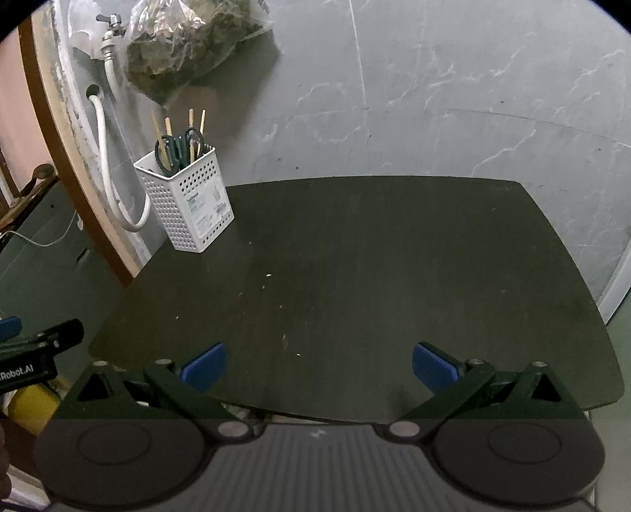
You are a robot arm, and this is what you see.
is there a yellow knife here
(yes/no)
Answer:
no
In three-dimensional space, how far apart are the white perforated utensil holder @ [188, 204] and the surface at [258, 375]? Answer "absent" if you can't see it.
Answer:
approximately 28.3 centimetres
How far apart are the surface at [401, 177] and the surface at [402, 249] in real space, point to point?
Answer:
approximately 23.5 centimetres
Locate a dark table with one point. Answer "absent" if you can't see it.
Answer:
[375, 275]
